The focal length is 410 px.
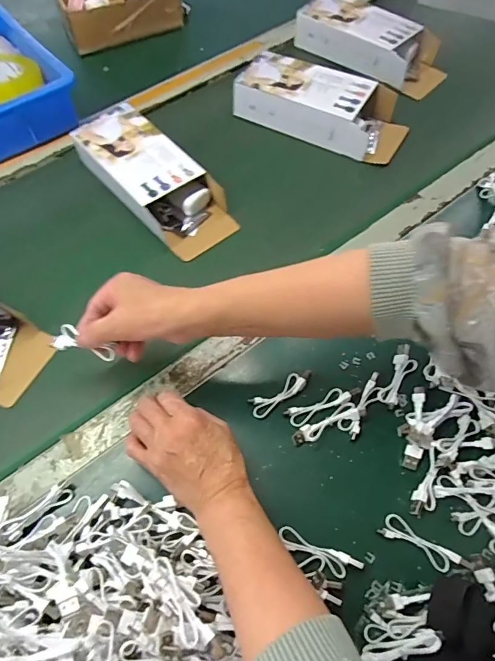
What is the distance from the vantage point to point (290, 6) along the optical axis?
3.892 feet

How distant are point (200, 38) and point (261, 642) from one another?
1.38 m

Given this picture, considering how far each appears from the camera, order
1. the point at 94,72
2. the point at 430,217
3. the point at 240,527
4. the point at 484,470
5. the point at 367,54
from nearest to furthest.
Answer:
1. the point at 240,527
2. the point at 484,470
3. the point at 430,217
4. the point at 367,54
5. the point at 94,72

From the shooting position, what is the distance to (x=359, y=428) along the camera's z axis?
41.0cm

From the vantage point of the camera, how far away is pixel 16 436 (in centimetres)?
42.6

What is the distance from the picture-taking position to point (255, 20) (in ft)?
3.92

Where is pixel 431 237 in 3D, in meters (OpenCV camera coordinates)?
(0.132, -0.065, 0.309)

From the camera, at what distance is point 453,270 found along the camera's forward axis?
300 mm

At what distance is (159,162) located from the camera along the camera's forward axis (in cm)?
55.4

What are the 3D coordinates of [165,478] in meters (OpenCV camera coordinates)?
(-0.074, 0.135, 0.361)

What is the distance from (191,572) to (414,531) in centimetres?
20.2

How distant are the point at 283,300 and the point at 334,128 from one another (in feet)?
1.31

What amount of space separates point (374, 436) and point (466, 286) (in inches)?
7.00

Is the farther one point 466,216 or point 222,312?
point 466,216

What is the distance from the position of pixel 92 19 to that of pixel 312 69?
1.340 ft

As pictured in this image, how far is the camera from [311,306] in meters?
0.33

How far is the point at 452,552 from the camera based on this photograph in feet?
1.17

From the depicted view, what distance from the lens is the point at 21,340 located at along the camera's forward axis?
0.47 m

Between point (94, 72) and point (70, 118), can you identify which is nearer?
point (70, 118)

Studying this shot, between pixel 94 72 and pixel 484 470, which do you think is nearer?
pixel 484 470

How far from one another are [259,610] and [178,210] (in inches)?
19.03

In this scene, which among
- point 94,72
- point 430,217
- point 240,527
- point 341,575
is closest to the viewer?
point 240,527

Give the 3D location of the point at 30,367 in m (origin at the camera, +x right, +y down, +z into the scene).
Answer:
(-0.251, 0.043, 0.463)
